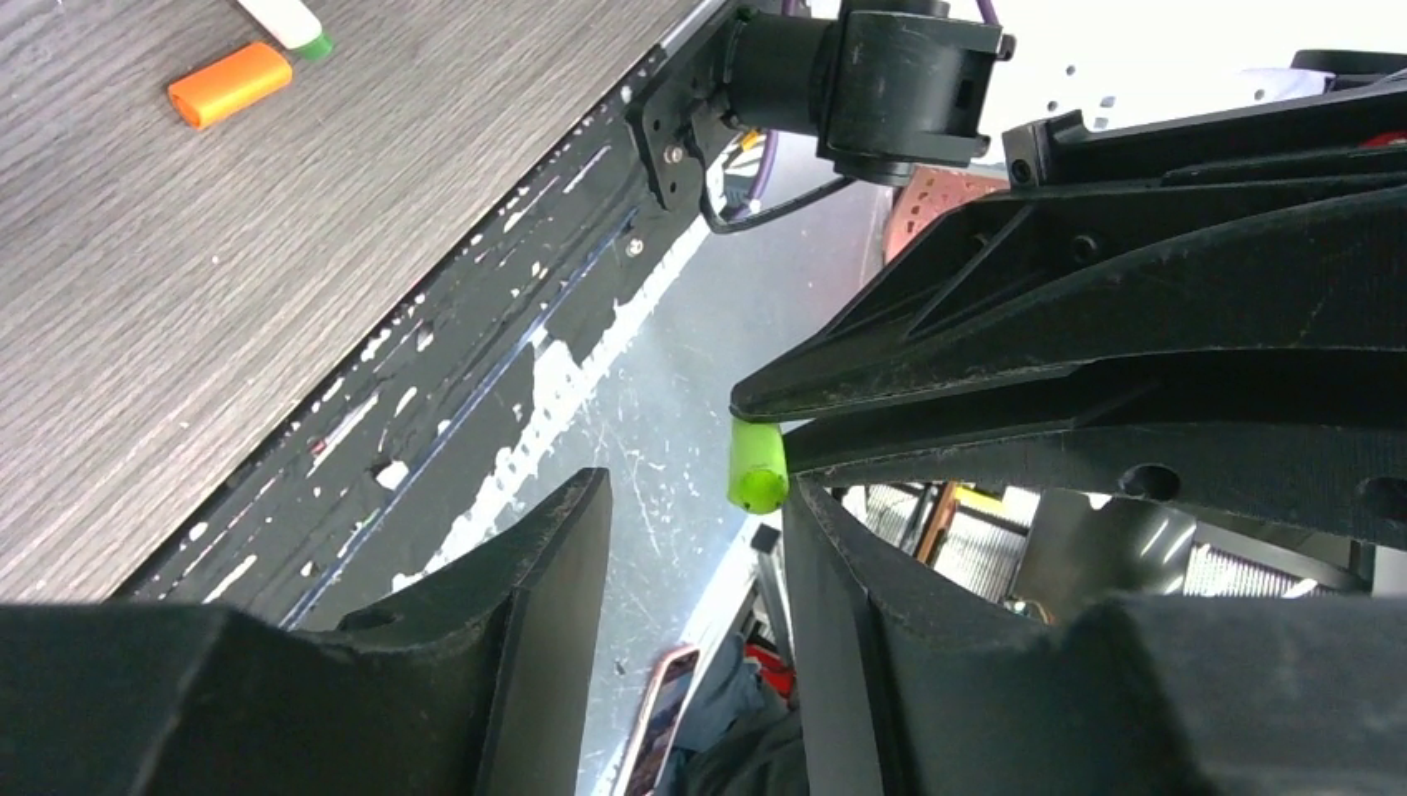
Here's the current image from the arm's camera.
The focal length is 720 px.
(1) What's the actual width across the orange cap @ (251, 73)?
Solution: 0.015 meters
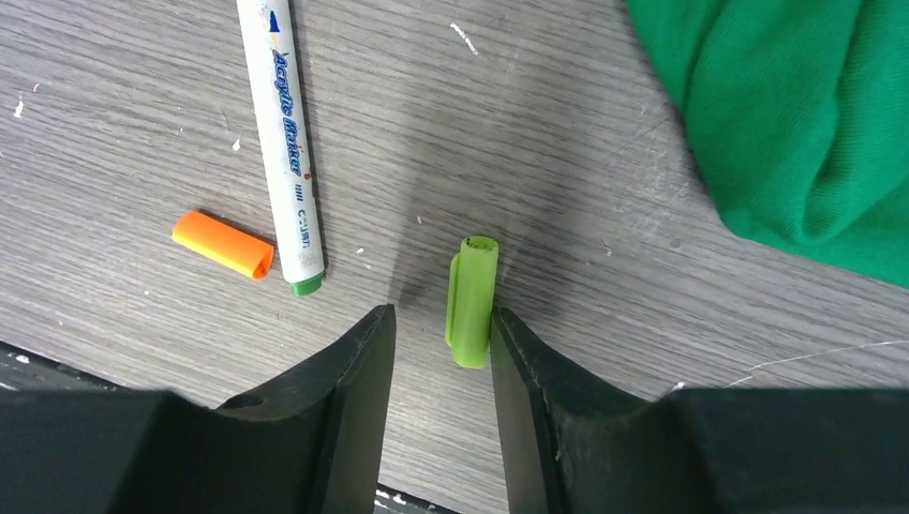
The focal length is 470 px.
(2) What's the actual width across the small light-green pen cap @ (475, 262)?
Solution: 0.014 meters
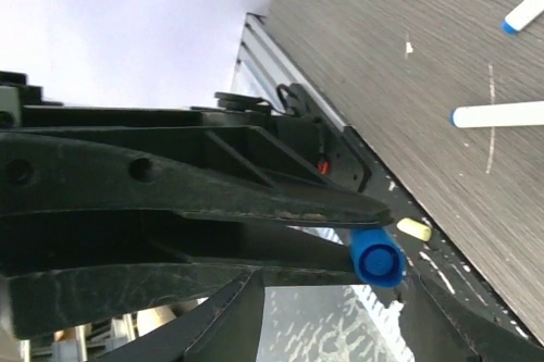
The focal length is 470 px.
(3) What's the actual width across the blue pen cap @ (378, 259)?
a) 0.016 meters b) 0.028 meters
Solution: a
